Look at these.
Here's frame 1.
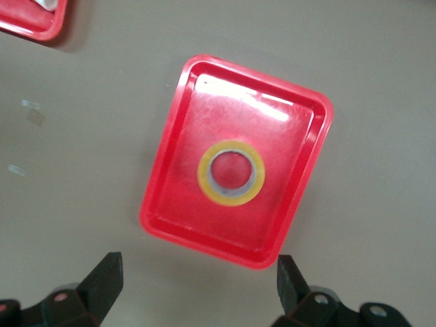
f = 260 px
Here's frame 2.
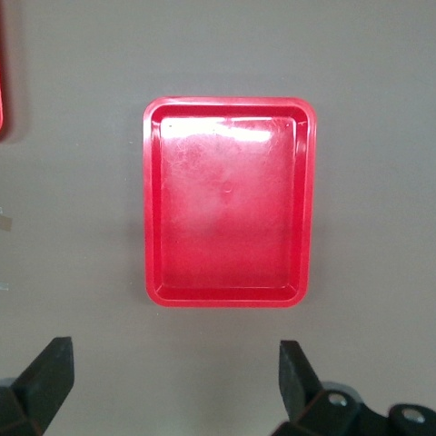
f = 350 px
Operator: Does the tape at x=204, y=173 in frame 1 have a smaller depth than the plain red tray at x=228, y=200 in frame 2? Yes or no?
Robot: yes
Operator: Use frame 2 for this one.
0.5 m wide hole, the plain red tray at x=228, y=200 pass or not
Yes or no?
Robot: yes
